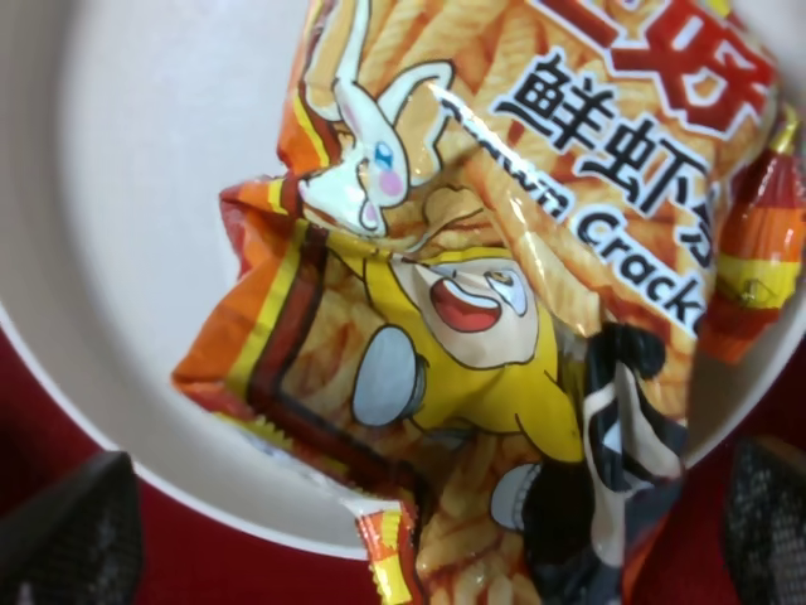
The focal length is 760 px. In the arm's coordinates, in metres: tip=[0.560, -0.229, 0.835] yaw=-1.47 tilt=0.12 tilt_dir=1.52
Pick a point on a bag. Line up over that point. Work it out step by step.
Bag: pixel (504, 316)
Going straight down, the gripper lands at: (450, 351)
Gap right in the image ≈ 0.012 m
Gap up in the image ≈ 0.004 m
Image right, in the arm's axes = (cos(yaw), sin(yaw)) = (cos(-1.47), sin(-1.47)) = (0.101, -0.995)
Image up, in the arm's axes = (-sin(yaw), cos(yaw)) = (0.995, 0.101)
Move = gap right × image right + gap up × image up = 0.012 × (0.101, -0.995) + 0.004 × (0.995, 0.101) = (0.005, -0.012) m
Target = tip + move = (0.560, -0.229) + (0.005, -0.012) = (0.565, -0.241) m
Distance to move = √(0.005² + (-0.012)²) = 0.013 m
Already lined up (within 0.02 m)? 0.013 < 0.02, so yes
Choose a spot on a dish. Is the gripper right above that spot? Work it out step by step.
Dish: pixel (153, 189)
Going straight down, the gripper lands at: (450, 351)
Gap right in the image ≈ -0.085 m
Gap up in the image ≈ 0.026 m
Image right, in the arm's axes = (cos(yaw), sin(yaw)) = (cos(-1.47), sin(-1.47)) = (0.101, -0.995)
Image up, in the arm's axes = (-sin(yaw), cos(yaw)) = (0.995, 0.101)
Move = gap right × image right + gap up × image up = -0.085 × (0.101, -0.995) + 0.026 × (0.995, 0.101) = (0.017, 0.087) m
Target = tip + move = (0.560, -0.229) + (0.017, 0.087) = (0.577, -0.142) m
Distance to move = √(0.017² + 0.087²) = 0.089 m
Lined up (within 0.02 m)? 0.089 ≥ 0.02, so no
